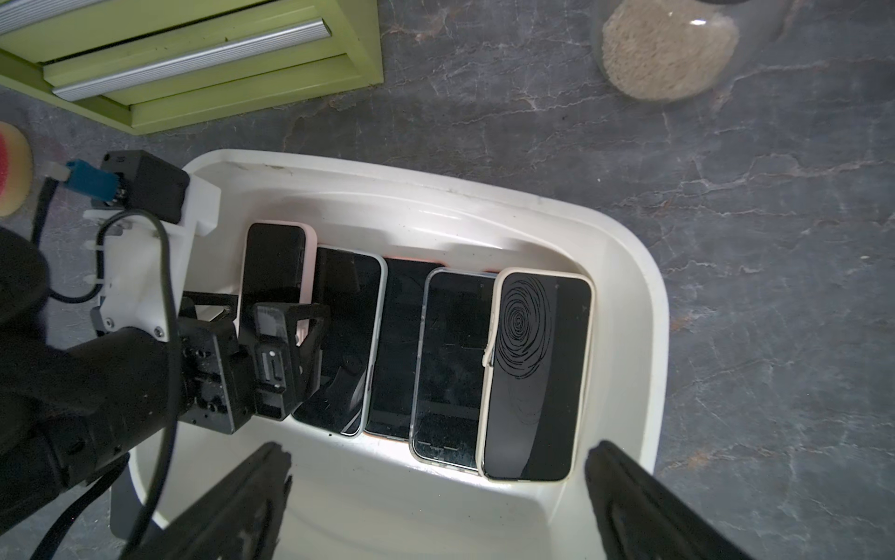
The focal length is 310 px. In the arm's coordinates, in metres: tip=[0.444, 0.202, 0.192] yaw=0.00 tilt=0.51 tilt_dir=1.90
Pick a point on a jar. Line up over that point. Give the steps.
Jar: at (669, 47)
Going straight down, the gripper lands at: (475, 352)
Gap right in the picture ≈ 0.137 m
Gap up in the picture ≈ 0.207 m
Picture right, in the arm's axes = (cos(yaw), sin(yaw)) = (cos(0.00), sin(0.00)) = (1.000, 0.000)
Picture up, in the arm's axes = (-sin(yaw), cos(yaw)) = (0.000, 1.000)
Move = gap right × picture right + gap up × picture up = 0.137 × (1.000, 0.000) + 0.207 × (0.000, 1.000) = (0.137, 0.207) m
New position = tip + move = (0.444, 0.202) + (0.137, 0.207) = (0.581, 0.409) m
Distance to move = √(0.137² + 0.207²) = 0.248 m
Lined up before moving (within 0.02 m)? 0.248 ≥ 0.02, so no
